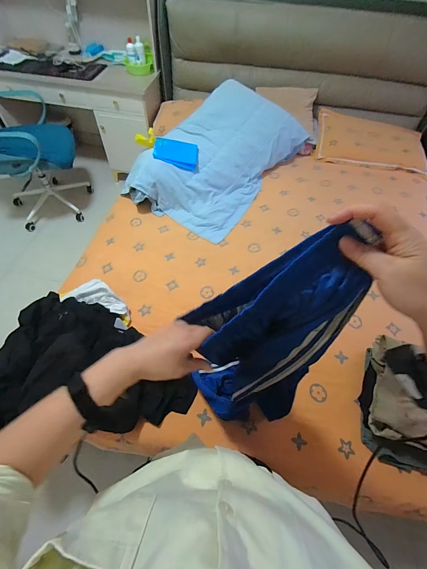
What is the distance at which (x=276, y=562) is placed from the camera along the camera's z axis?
20.0 centimetres

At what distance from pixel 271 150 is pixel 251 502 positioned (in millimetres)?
1526

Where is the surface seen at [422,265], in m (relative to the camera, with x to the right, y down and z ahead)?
(0.185, -0.017, 0.233)

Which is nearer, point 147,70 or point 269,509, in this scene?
point 269,509

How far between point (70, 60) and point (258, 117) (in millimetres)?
1271

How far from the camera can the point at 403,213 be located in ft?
4.659

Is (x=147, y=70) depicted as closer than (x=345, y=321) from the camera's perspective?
No

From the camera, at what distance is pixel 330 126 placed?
1.654 metres

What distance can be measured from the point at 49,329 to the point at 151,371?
0.591m

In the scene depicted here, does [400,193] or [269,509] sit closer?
[269,509]

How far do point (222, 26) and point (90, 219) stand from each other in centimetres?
152.9

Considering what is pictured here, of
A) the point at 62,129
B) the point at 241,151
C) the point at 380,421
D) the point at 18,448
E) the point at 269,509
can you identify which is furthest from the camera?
the point at 62,129

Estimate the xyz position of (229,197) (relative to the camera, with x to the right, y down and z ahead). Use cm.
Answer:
(8.1, -44.4, 133.1)

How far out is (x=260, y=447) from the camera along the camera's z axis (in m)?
0.790

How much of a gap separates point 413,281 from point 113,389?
36.3cm

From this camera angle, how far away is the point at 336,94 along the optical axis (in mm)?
1636

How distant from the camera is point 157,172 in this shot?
3.963ft

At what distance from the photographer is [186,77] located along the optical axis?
172.5 cm

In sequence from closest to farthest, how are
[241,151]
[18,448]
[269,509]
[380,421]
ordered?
[269,509]
[18,448]
[380,421]
[241,151]

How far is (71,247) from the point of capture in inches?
79.61

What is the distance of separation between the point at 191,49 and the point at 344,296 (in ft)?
6.505

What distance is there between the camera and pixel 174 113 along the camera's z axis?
166.3 cm

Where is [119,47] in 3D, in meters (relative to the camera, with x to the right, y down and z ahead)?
(-0.622, -1.571, 1.740)
